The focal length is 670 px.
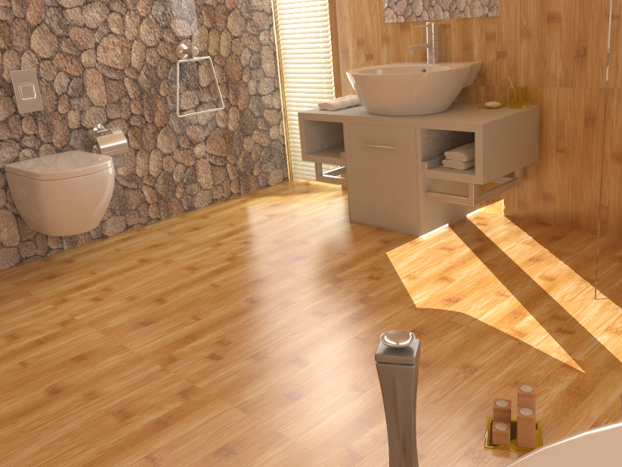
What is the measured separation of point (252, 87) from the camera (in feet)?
13.7

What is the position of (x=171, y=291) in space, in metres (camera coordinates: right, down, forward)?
(-0.60, 0.25, 2.87)

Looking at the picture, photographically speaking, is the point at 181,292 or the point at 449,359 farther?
the point at 181,292

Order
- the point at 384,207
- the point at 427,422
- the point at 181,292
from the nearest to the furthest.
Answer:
1. the point at 427,422
2. the point at 181,292
3. the point at 384,207

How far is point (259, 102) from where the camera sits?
4243 millimetres

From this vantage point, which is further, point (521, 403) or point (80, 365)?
point (80, 365)

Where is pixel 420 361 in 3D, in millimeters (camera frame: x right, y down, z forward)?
(348, 407, 2129)

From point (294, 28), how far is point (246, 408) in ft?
9.27

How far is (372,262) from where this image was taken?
2984 millimetres

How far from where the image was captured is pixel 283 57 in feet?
14.1

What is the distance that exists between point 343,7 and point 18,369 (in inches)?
103

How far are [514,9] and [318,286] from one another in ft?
5.21

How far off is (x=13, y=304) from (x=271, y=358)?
1319 mm

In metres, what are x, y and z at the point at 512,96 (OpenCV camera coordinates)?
(0.94, -0.64, 3.13)

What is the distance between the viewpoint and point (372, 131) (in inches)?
129

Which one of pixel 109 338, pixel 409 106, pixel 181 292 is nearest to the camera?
pixel 109 338

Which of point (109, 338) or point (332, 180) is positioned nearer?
point (109, 338)

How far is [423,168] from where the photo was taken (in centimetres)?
312

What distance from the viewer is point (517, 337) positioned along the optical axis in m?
2.23

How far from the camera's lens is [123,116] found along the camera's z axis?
3603 millimetres

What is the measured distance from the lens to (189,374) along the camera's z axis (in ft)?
7.14

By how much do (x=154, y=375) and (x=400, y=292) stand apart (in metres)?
1.01

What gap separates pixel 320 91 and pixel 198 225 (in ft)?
3.78
